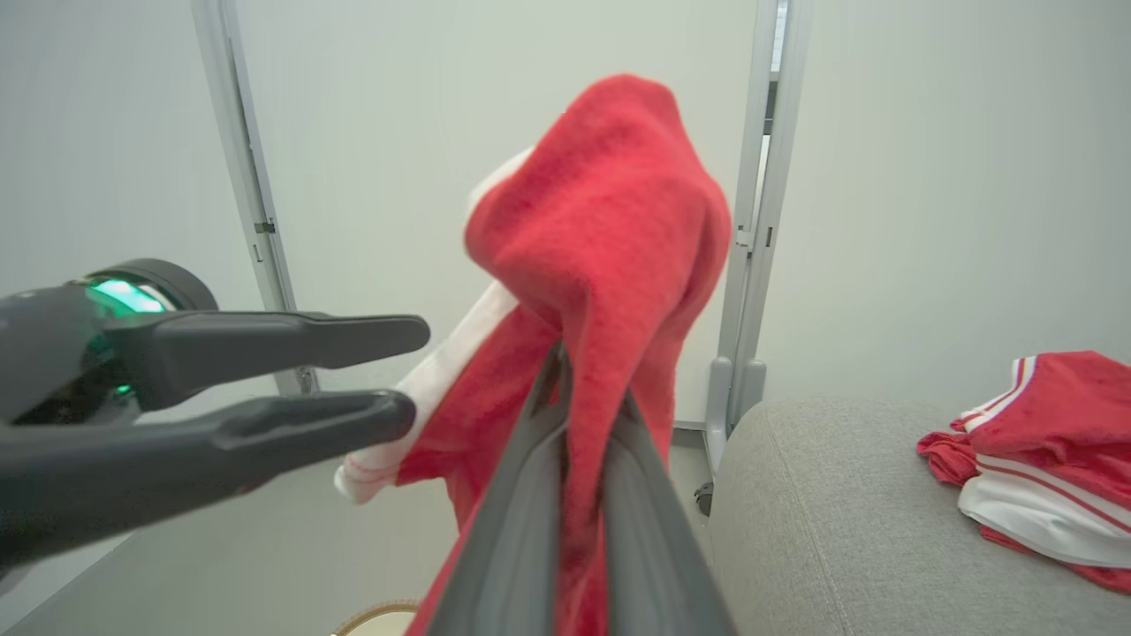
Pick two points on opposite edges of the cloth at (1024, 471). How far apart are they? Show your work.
Actual size ~ 13.7 cm
Edge pixels: (1024, 359), (1024, 551)
Apparent size = 551 - 359 = 192 px
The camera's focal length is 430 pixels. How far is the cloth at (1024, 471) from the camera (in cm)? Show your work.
Depth = focal length * actual size / apparent size = 430 * 13.7 / 192 = 30.7 cm
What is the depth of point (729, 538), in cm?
46.5
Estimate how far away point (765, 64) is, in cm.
70.1
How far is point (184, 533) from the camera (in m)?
0.774
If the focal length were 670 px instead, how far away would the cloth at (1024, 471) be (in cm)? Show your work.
Depth = focal length * actual size / apparent size = 670 * 13.7 / 192 = 47.8 cm
